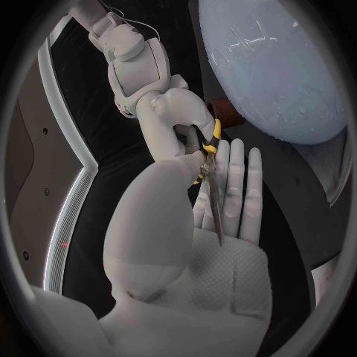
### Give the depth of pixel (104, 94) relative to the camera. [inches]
29.8 inches

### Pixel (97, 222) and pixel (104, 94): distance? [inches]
40.6 inches

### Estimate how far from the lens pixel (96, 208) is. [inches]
31.9 inches

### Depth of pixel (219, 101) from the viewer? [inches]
10.7 inches

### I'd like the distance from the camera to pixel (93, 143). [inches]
40.3 inches

